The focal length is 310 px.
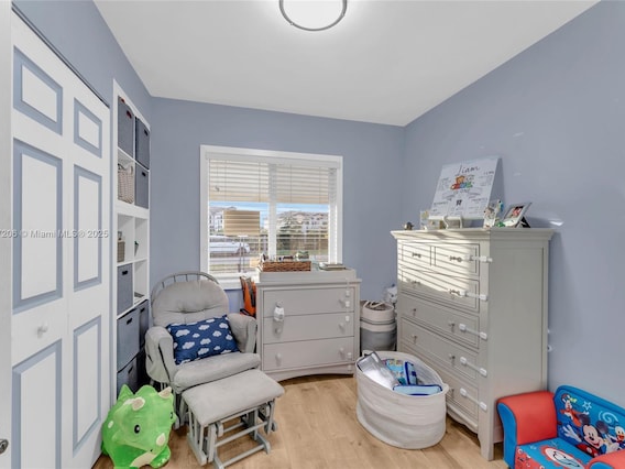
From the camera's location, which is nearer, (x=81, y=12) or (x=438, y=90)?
(x=81, y=12)

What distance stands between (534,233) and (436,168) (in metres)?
1.35

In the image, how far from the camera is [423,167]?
129 inches

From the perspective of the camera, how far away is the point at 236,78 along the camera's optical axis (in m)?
2.57

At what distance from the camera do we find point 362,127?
138 inches

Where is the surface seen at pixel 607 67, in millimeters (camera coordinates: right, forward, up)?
(1584, 1646, 893)

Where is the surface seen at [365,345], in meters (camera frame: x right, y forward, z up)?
(0.51, 2.97, -1.05)

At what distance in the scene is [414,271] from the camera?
2.53 m

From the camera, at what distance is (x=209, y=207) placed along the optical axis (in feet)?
10.5

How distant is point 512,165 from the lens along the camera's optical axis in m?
2.23

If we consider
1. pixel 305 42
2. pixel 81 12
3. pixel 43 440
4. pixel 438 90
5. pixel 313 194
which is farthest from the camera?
pixel 313 194

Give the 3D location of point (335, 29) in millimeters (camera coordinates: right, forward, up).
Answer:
(141, 1930, 1264)

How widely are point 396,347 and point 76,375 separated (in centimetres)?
235

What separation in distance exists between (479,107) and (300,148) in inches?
66.2

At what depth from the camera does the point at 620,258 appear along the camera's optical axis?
1.59m

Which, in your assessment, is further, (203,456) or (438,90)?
(438,90)

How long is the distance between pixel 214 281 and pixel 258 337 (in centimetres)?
63

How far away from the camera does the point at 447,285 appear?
2156mm

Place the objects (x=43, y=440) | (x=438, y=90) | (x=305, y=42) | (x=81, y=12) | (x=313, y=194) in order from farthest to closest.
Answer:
(x=313, y=194)
(x=438, y=90)
(x=305, y=42)
(x=81, y=12)
(x=43, y=440)

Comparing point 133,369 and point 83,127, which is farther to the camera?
point 133,369

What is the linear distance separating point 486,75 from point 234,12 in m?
1.92

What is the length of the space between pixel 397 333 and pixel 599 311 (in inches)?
55.8

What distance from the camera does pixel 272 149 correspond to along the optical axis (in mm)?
3232
